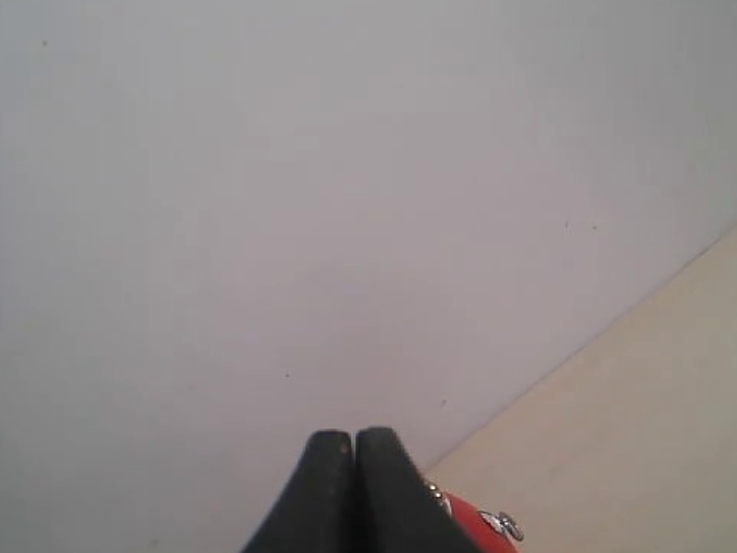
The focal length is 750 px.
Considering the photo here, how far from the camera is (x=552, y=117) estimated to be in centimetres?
60.3

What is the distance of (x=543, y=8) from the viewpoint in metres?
0.576

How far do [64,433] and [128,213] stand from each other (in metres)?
0.211

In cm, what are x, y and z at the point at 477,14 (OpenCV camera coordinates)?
(8.2, -19.8, 57.3)

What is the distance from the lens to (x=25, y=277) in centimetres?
60.6

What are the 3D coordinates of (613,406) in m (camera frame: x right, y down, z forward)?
(0.187, 0.099, 0.582)

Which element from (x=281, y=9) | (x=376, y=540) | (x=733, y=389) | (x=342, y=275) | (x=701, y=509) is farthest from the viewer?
(x=342, y=275)

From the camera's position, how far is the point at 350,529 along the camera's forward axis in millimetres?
99

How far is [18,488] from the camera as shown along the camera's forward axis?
0.667 meters

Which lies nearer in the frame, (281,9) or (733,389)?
(733,389)

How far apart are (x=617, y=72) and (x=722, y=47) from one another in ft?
0.270

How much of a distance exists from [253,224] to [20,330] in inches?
8.50

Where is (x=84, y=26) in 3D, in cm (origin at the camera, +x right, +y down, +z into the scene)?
(-20.9, -18.4, 54.9)

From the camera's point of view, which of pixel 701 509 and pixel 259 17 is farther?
pixel 259 17

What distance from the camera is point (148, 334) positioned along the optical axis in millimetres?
632

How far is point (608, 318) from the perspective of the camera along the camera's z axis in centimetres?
66.8

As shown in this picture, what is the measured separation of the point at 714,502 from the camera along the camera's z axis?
17.16 inches

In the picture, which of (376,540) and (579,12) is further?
(579,12)

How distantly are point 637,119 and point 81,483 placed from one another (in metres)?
0.571

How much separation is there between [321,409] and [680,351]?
29.8 centimetres

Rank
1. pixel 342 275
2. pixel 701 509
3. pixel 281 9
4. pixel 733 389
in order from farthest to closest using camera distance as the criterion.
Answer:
pixel 342 275 > pixel 281 9 > pixel 733 389 > pixel 701 509

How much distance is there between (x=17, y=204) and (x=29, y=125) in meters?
0.064

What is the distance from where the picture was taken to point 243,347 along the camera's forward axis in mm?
643
